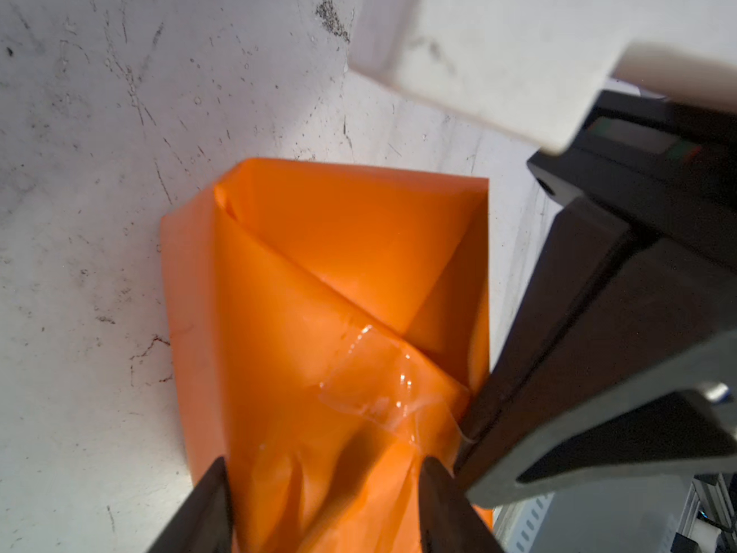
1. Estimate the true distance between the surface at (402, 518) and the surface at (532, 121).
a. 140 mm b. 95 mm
b
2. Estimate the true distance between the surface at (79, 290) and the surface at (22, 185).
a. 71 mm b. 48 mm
b
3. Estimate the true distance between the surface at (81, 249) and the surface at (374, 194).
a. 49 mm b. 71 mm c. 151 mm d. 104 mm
c
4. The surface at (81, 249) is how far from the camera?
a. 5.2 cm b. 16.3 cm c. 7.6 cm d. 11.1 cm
b
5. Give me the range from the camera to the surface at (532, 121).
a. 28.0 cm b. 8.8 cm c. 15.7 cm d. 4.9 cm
d
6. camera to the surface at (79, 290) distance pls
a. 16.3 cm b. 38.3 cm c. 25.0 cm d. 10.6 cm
a
